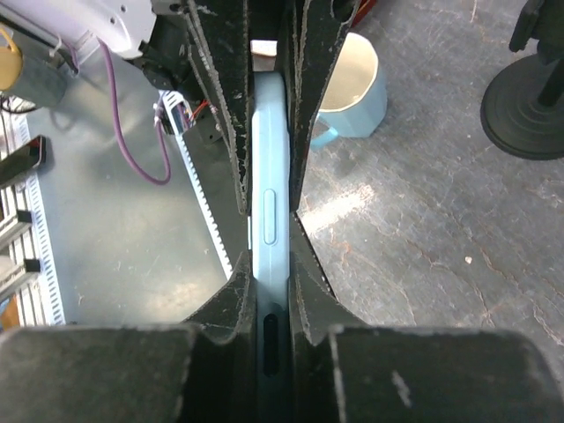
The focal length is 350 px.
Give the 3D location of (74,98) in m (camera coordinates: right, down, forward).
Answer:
(-0.420, -0.232, 0.695)

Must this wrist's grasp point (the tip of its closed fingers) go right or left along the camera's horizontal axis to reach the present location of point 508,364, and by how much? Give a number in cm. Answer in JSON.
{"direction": "right", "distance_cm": 2.3}

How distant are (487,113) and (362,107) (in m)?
0.143

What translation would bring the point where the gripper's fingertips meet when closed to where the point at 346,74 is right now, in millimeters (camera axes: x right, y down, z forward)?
(72, -166, 214)

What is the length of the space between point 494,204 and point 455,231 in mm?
48

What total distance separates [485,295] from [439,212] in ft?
0.317

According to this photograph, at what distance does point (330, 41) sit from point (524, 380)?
100 mm

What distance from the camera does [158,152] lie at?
0.574 metres

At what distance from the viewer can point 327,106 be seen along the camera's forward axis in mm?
365

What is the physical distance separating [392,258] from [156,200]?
1.229ft

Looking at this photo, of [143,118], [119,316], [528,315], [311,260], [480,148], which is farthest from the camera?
[143,118]

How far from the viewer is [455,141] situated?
385 mm

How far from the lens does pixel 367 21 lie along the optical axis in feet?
1.481

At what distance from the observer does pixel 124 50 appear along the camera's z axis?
39.7 cm

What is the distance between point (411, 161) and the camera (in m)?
0.402

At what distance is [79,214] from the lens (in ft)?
2.075

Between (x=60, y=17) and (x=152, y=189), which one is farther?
(x=60, y=17)

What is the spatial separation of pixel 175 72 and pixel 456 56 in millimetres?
348

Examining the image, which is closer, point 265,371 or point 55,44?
point 265,371

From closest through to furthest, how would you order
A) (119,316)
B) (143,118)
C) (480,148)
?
(480,148)
(119,316)
(143,118)

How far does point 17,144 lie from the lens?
0.760 metres

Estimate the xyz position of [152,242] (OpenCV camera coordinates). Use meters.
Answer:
(-0.204, 0.049, 0.547)

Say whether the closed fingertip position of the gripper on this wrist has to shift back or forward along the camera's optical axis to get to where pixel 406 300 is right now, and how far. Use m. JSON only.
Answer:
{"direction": "forward", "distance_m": 0.233}

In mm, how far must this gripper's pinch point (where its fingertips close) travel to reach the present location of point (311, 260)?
290

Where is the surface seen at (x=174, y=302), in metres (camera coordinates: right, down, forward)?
(-0.157, 0.134, 0.510)

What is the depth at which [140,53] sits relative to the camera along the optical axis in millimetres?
401

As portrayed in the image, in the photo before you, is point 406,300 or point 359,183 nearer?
point 406,300
